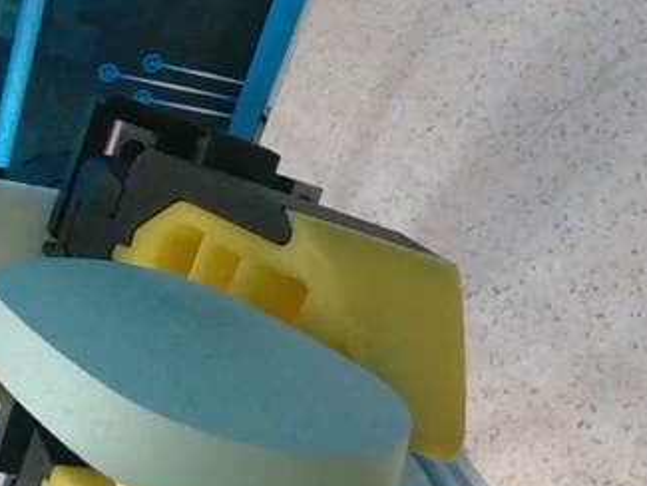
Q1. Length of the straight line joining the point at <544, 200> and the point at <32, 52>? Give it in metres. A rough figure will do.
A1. 0.47 metres

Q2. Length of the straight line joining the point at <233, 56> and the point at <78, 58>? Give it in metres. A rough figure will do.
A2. 0.15 metres

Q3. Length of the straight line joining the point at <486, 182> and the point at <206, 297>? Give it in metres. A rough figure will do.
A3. 0.38 metres

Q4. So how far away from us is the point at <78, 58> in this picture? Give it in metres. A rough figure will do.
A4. 0.69 metres

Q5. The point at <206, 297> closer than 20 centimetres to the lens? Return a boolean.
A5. true

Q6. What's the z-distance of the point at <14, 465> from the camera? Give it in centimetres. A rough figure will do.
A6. 16 centimetres

